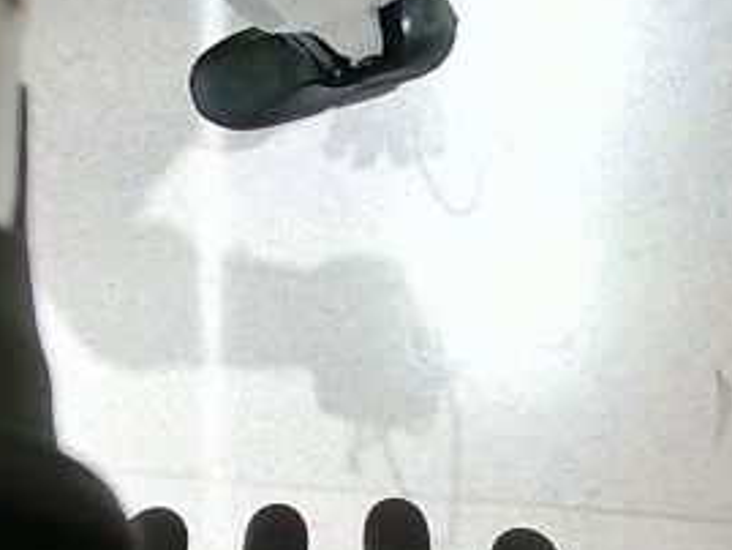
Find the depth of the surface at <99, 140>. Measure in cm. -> 62.7
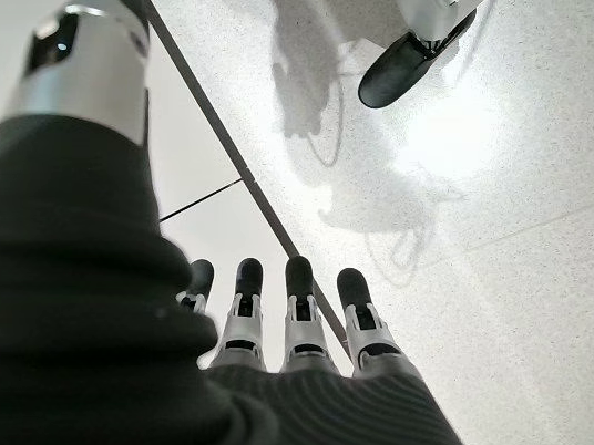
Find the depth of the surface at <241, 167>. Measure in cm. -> 62.1
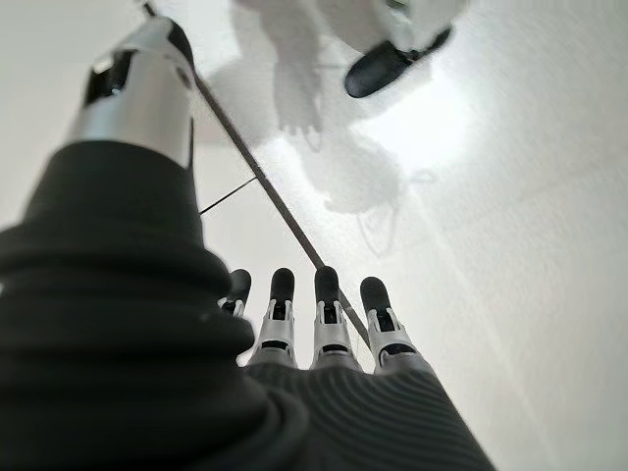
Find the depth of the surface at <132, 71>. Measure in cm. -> 7.7
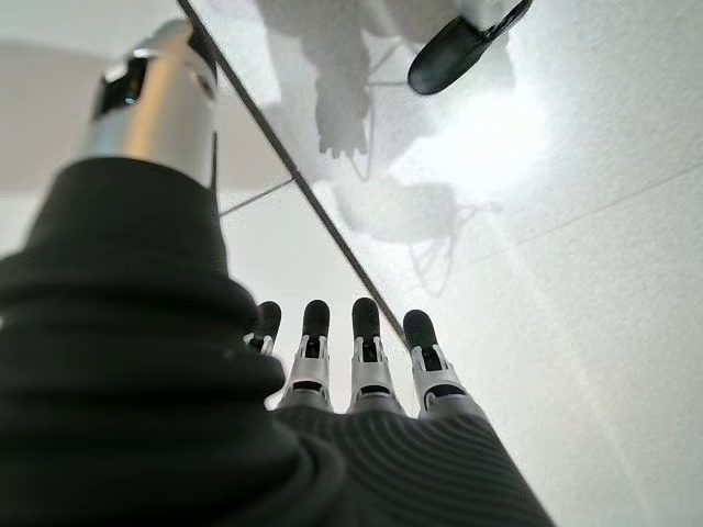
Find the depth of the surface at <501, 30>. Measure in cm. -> 46.6
